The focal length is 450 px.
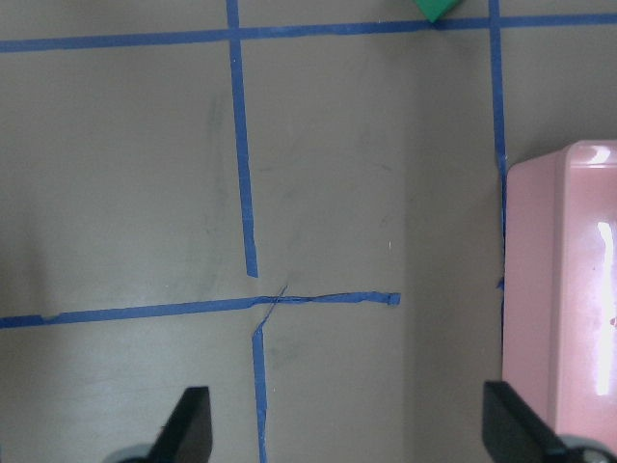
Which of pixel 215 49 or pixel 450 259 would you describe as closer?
pixel 215 49

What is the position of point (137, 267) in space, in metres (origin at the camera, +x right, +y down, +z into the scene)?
(-0.154, 0.031, 0.400)

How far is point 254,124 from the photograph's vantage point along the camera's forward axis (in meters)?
0.40

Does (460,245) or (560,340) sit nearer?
(560,340)

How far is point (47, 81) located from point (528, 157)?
1.428 feet

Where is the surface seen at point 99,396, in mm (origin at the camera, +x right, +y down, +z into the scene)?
(-191, 149, 406)

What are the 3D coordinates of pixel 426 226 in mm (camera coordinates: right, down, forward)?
(108, -7, 416)

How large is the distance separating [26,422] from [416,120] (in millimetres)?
448

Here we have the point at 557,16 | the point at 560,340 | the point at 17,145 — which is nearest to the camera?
the point at 560,340

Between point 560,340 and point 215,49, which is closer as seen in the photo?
point 560,340

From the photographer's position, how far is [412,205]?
41.3 centimetres

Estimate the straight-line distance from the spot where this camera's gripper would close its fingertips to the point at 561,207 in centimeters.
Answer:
24.7

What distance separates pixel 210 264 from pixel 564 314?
11.33 inches

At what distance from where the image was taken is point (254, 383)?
415mm

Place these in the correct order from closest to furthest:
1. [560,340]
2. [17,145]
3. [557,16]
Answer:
1. [560,340]
2. [17,145]
3. [557,16]

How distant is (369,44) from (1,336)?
0.42 metres

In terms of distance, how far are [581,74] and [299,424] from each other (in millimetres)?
421

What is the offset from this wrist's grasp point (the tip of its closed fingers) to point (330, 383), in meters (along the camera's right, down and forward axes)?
(0.007, 0.083, 0.260)

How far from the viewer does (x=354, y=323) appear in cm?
41.8

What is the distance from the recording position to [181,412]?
0.417 ft

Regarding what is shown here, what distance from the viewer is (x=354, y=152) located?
15.97 inches

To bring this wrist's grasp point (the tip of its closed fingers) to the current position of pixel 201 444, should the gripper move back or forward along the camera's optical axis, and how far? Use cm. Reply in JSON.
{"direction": "back", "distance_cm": 2.8}

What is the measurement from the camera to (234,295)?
0.41 metres

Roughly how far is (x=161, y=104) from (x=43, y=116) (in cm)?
10.1

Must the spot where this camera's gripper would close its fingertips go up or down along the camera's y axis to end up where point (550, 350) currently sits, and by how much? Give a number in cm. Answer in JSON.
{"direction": "down", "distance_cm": 3.2}

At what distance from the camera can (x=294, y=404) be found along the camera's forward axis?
16.51 inches

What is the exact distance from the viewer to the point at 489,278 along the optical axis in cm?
42.4
